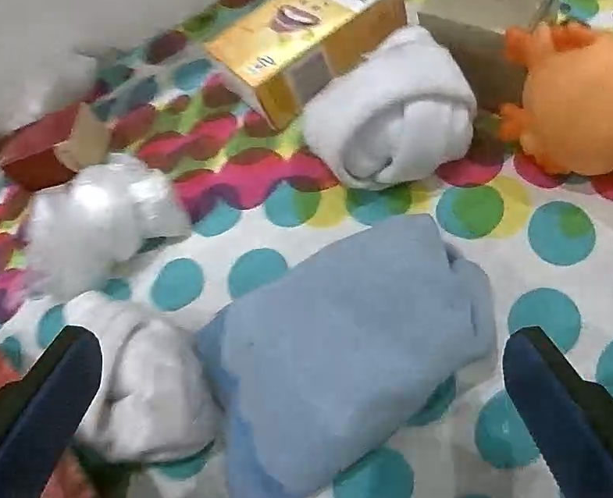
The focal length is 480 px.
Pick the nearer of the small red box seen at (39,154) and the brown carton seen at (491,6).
Going with the brown carton.

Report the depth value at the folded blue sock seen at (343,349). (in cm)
11.7 cm.

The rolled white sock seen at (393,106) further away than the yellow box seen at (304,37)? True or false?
False

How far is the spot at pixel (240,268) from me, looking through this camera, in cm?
Maybe 18.4 cm.

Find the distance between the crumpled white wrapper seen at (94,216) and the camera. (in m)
Looks like 0.176 m.

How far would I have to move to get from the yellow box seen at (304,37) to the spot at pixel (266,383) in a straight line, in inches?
Just about 5.6 in.

